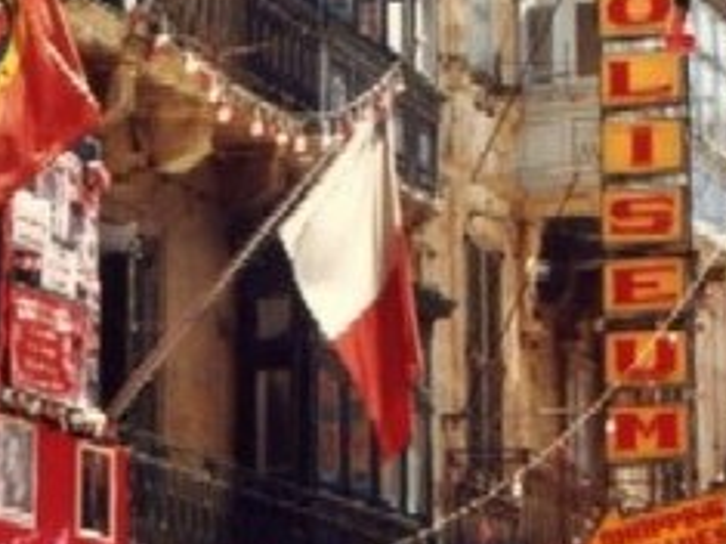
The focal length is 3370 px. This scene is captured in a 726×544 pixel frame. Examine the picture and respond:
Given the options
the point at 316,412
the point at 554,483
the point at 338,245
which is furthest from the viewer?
the point at 554,483

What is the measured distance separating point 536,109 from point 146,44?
10.8 m

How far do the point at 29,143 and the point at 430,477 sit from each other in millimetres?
12033

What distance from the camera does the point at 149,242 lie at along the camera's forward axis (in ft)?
83.0

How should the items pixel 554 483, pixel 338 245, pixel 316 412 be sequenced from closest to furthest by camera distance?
pixel 338 245 → pixel 316 412 → pixel 554 483

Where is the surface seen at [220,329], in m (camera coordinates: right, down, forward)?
(-1.12, 0.45, 26.53)

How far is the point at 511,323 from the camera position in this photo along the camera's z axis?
33.0m

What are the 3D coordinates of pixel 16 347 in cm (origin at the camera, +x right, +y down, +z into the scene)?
(-224, 49, 2177)

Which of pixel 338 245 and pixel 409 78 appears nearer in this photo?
pixel 338 245

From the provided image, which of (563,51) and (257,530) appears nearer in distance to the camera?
(257,530)

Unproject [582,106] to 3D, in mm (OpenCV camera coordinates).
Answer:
(2148, -1622, 33236)

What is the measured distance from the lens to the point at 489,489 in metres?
30.9

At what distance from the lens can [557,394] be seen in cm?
3446

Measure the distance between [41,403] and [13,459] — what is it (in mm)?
587

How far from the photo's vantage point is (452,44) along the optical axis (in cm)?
3250

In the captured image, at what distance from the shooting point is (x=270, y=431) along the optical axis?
26587 mm

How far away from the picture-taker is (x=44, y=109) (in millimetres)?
18114

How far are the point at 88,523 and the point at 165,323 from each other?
10.6 ft

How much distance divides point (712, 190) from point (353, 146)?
12.4m

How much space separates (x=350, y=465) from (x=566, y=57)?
808cm

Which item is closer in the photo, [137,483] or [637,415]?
[137,483]

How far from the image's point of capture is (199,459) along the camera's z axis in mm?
25057

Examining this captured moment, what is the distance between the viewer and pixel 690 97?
34021 mm
